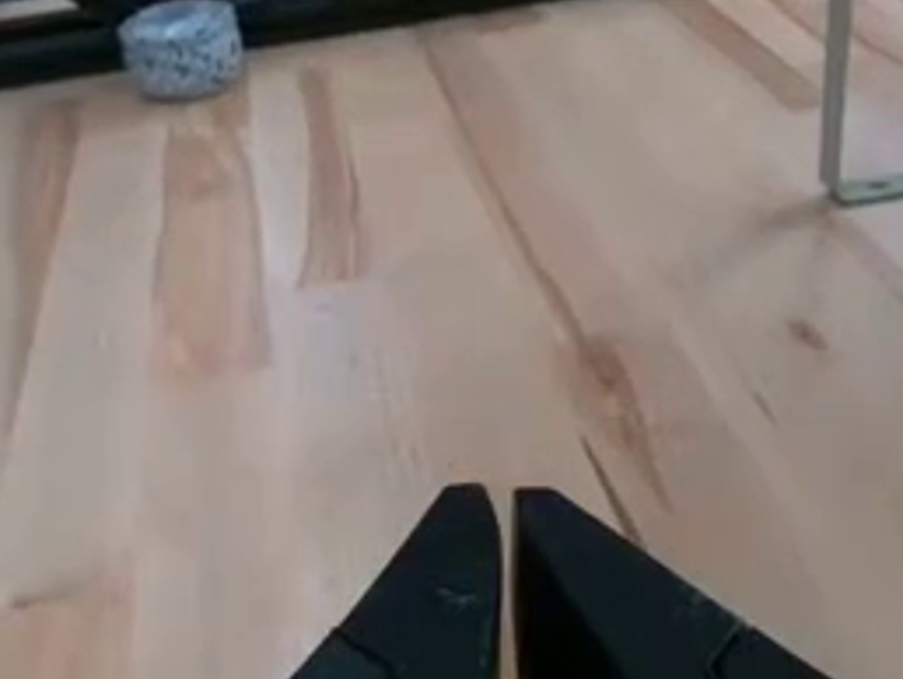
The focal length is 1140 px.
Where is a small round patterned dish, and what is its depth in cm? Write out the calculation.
Location: (183, 33)
Endpoints: (124, 61), (241, 38)
Apparent size = sqrt((241 - 124)^2 + (61 - 38)^2) = 119 px
True size: about 6.2 cm
Depth = focal length * true size / apparent size = 1140 * 6.2 / 119 = 59.4 cm
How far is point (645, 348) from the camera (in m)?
0.370
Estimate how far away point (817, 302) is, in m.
0.380
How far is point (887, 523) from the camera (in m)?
0.295
